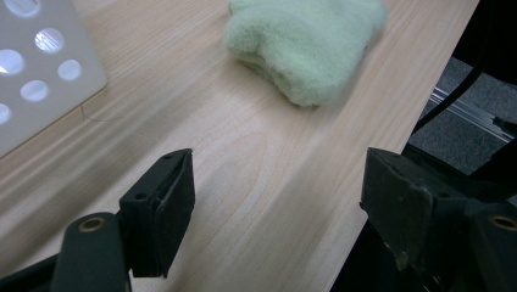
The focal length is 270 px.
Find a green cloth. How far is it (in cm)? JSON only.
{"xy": [300, 39], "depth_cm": 12.9}
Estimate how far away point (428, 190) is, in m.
0.065
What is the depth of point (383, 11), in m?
0.171
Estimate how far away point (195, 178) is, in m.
0.117
